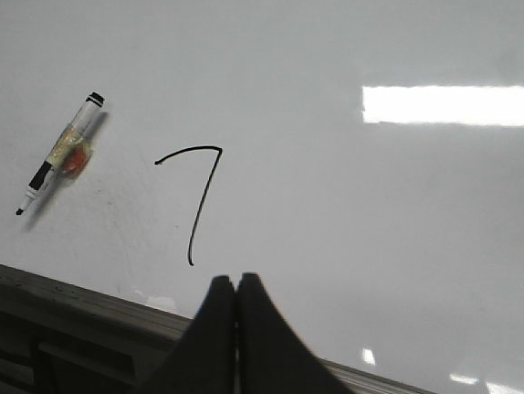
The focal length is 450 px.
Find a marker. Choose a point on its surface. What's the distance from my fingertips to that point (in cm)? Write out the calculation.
Where the fingertips would meet: pixel (238, 308), depth: about 11.7 cm
Marker: pixel (72, 136), depth: about 42.9 cm
Forward = object depth - fingertip depth = 42.9 - 11.7 = 31.2 cm
Right of the fingertips: about -15.6 cm
Down from the fingertips: about -8.0 cm
Distance = sqrt(forward^2 + right^2 + down^2) = sqrt(31.2^2 + (-15.6)^2 + (-8.0)^2) = 35.8 cm
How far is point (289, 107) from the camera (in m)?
0.38
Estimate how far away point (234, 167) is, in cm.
37.9
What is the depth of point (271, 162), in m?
0.37
